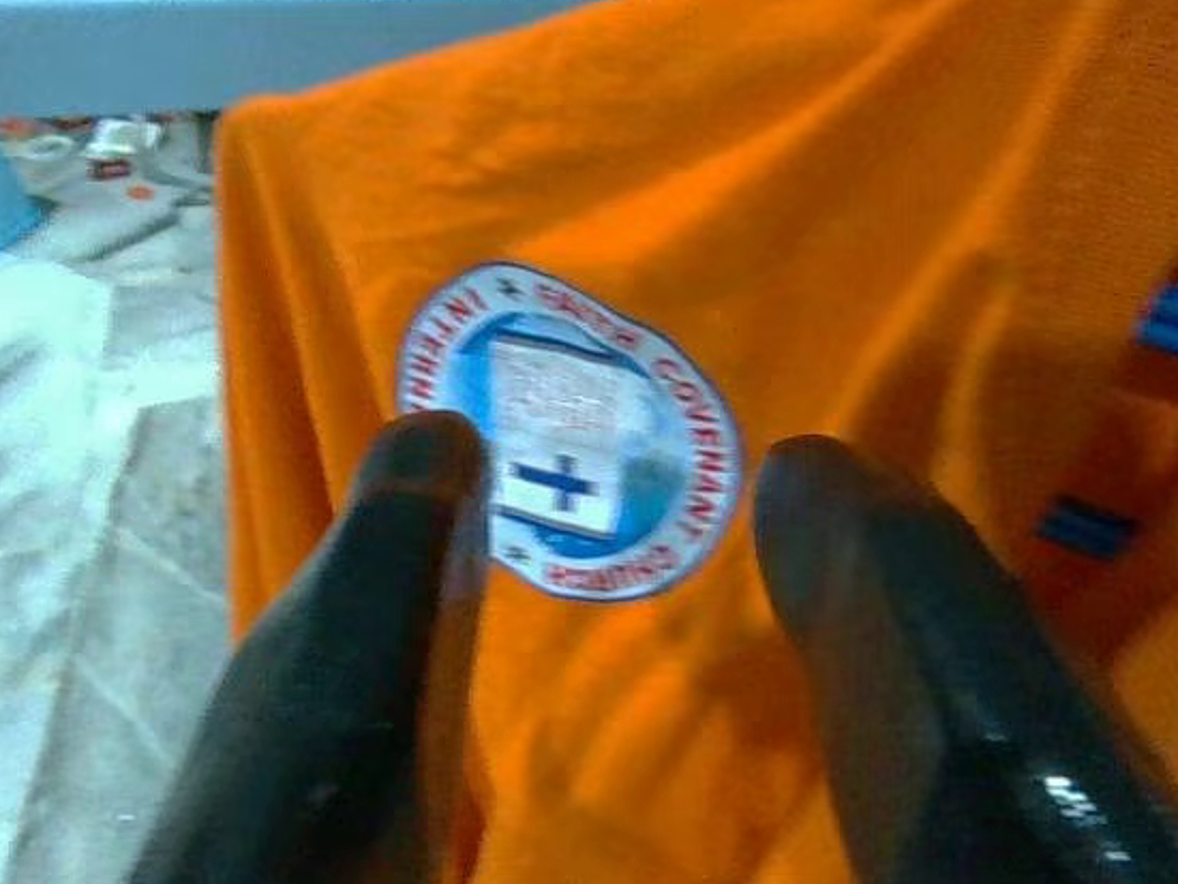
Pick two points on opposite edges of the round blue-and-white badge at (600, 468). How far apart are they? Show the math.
Physical size ≈ 8.2 cm
Edge pixels: (478, 268), (672, 584)
Size in the image = √((672 - 478)² + (584 - 268)²) = 371 px
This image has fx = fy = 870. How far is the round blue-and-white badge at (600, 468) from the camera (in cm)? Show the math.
Distance = focal length · physical size / size in the image = 870 · 8.2 / 371 = 19.2 cm
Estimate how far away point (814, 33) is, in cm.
13.0
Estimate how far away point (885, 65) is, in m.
0.124
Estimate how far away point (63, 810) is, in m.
0.805
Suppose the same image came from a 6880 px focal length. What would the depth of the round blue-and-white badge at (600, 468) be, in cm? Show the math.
Distance = focal length · physical size / size in the image = 6880 · 8.2 / 371 = 152.1 cm
